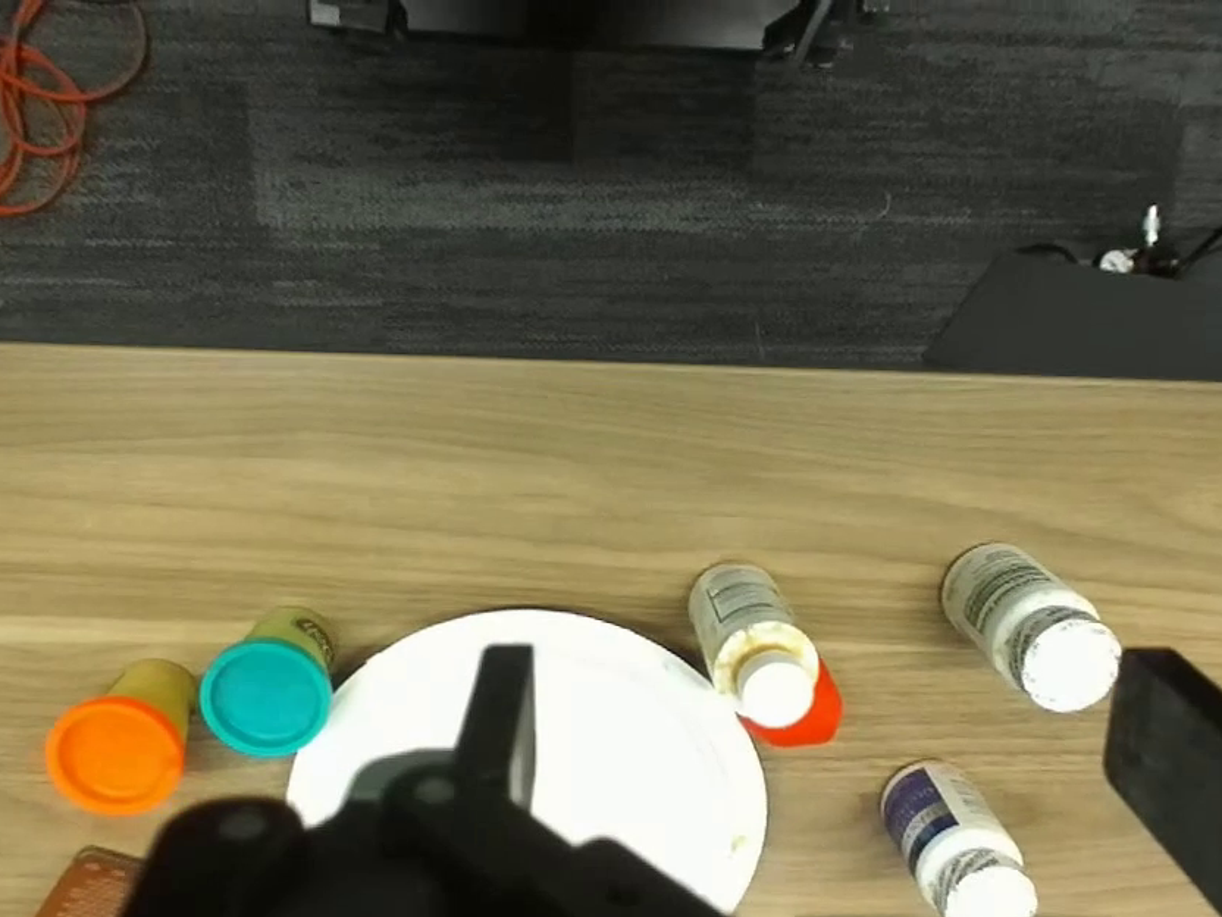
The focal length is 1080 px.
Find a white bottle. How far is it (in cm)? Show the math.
Position in the image: (1046, 641)
Opposite edges: (993, 666), (1070, 589)
Apparent size = sqrt((1070 - 993)^2 + (666 - 589)^2) = 109 px
Physical size ≈ 4.3 cm
Depth = focal length * physical size / apparent size = 1080 * 4.3 / 109 = 42.6 cm
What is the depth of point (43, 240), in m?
1.440
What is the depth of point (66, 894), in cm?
47.0
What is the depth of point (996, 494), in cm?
48.3
